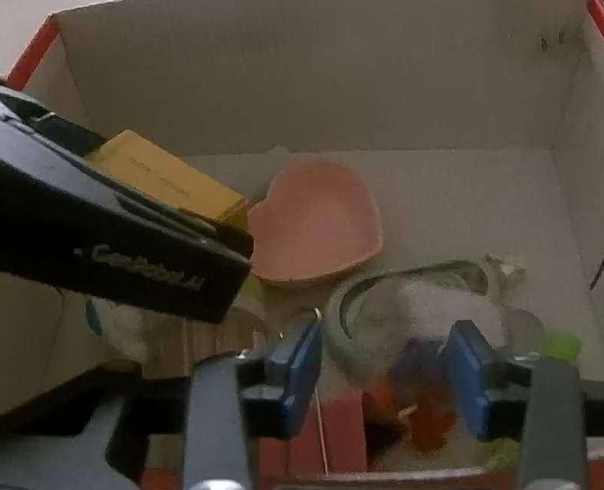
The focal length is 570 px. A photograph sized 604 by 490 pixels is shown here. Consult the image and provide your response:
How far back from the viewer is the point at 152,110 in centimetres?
30.4

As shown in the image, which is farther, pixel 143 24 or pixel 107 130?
pixel 107 130

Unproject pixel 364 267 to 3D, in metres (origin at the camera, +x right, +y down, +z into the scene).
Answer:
(0.029, 0.011, 0.271)

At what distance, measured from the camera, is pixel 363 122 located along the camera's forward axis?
11.99 inches

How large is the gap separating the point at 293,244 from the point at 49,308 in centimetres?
12.6

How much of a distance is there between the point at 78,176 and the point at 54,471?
0.241 ft

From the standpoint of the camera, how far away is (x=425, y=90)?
0.284 meters

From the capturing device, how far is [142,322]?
22.5cm

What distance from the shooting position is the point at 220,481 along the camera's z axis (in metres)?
0.063

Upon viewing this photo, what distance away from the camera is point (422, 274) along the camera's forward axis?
252 millimetres

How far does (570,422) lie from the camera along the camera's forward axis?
70mm

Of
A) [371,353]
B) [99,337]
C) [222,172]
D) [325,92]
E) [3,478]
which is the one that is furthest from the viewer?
[222,172]

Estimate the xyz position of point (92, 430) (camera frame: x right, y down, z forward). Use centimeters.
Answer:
(-3.0, 2.6, 7.3)

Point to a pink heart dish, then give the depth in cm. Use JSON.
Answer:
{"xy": [316, 227], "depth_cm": 26.5}

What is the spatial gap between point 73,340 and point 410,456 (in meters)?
0.167

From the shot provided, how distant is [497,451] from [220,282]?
13.5 cm

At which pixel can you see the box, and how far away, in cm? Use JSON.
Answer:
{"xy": [322, 76], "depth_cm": 28.3}

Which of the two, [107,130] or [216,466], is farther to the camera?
[107,130]

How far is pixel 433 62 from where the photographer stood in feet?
0.887

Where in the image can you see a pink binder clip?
(342, 430)
